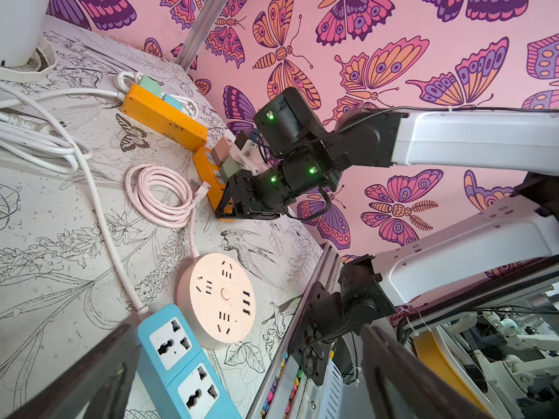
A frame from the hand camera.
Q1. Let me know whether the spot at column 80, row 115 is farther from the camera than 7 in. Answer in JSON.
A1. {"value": true}

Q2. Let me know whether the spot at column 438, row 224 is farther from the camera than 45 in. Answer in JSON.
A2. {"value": false}

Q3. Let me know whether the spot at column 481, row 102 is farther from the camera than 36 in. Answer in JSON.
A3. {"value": false}

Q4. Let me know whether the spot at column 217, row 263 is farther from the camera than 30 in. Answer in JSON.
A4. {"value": false}

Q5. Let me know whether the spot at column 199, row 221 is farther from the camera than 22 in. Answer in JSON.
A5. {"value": false}

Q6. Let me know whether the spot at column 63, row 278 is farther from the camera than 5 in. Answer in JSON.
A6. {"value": true}

